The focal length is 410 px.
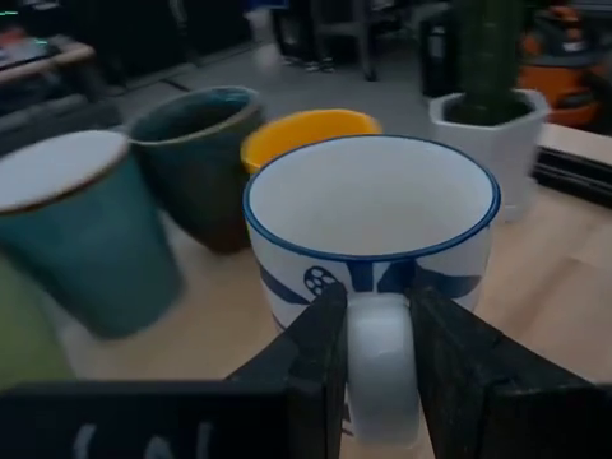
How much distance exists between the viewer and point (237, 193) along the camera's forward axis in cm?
29.6

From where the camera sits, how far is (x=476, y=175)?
0.126 m

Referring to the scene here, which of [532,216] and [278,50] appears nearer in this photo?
[532,216]

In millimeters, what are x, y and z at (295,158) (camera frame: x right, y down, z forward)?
(-3, -25, 145)

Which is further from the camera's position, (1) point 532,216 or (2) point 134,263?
(1) point 532,216

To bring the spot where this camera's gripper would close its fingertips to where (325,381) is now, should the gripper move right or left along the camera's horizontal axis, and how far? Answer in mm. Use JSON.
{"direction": "left", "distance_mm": 17}

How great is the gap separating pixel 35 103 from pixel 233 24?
2.607 meters

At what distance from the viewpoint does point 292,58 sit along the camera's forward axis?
171.24 inches

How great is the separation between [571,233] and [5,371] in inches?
22.06

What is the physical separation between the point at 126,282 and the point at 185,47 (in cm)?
469.6

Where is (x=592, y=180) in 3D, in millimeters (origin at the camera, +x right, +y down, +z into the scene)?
(403, -69, 544)

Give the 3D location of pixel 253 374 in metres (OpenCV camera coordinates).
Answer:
(-0.008, 0.021, 0.062)

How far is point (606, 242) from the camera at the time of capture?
467 mm

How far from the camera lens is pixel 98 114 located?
8.503 ft

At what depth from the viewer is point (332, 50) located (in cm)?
390.5

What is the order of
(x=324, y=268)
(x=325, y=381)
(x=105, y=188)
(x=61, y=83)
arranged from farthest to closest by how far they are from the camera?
(x=61, y=83) → (x=105, y=188) → (x=324, y=268) → (x=325, y=381)

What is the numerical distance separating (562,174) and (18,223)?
0.630 m

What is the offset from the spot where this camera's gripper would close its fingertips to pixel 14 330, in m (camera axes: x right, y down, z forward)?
(-0.164, 0.030, 0.108)

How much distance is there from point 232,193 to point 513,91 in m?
0.368

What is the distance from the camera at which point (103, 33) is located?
12.852 ft

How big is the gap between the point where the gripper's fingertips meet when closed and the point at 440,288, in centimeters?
1.7

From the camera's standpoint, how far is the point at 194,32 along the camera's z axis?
445.6 centimetres

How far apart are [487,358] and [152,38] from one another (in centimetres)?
478.6

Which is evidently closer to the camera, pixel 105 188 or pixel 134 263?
pixel 105 188

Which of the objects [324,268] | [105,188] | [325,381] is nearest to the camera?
[325,381]

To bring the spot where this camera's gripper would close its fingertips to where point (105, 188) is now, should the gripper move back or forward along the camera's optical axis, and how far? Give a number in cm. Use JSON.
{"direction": "forward", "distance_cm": 13.2}

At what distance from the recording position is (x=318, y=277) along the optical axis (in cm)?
10.9
